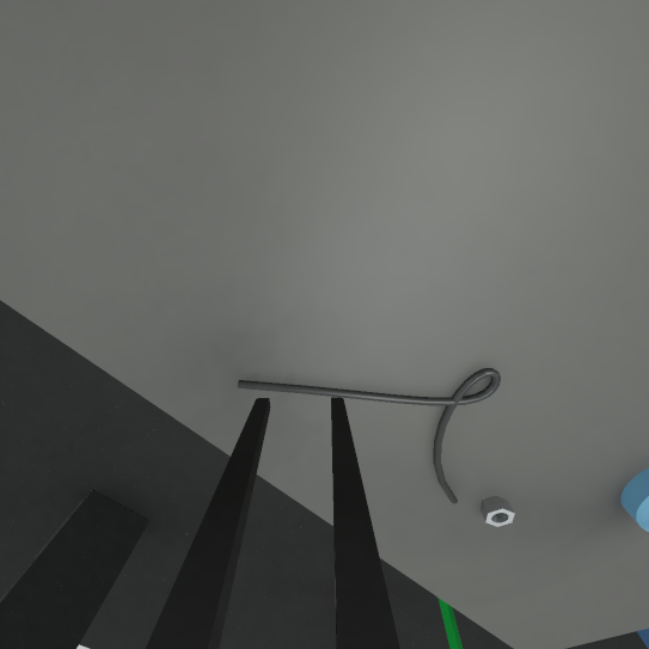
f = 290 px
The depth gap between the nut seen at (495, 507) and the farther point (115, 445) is 130.0 cm.
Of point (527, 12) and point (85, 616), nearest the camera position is point (527, 12).
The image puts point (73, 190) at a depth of 19.5 cm.
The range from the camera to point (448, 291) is 21.0 cm.
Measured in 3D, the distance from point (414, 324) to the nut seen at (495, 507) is 22.0 cm.
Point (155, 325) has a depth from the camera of 23.4 cm.
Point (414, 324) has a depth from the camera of 22.2 cm.
